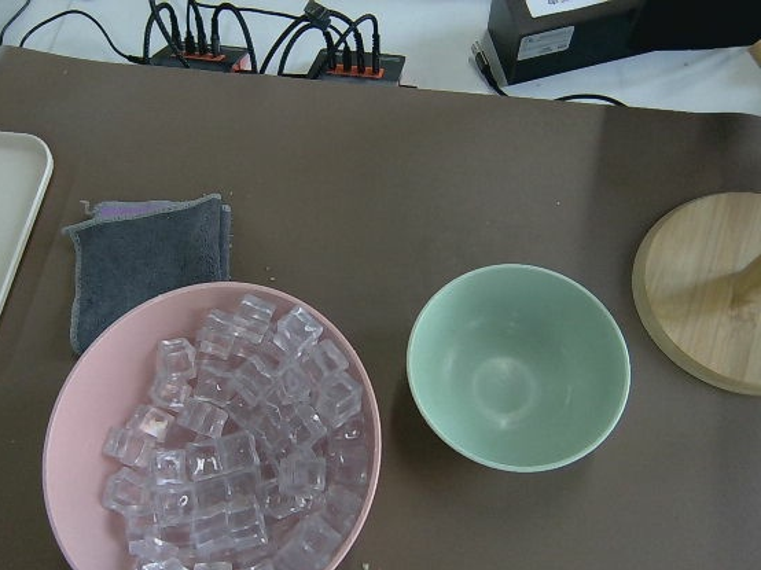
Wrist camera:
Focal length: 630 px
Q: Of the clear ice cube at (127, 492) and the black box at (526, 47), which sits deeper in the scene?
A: the black box
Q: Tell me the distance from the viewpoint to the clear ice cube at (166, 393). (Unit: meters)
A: 0.429 metres
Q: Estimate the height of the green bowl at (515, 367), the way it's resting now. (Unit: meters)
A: 0.055 metres
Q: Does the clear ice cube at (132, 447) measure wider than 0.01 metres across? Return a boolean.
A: true
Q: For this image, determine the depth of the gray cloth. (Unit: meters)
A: 0.512 metres
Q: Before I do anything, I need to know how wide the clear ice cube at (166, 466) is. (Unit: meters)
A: 0.023 metres
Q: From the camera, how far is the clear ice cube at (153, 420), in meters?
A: 0.426 metres
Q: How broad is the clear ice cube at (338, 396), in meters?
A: 0.030 metres
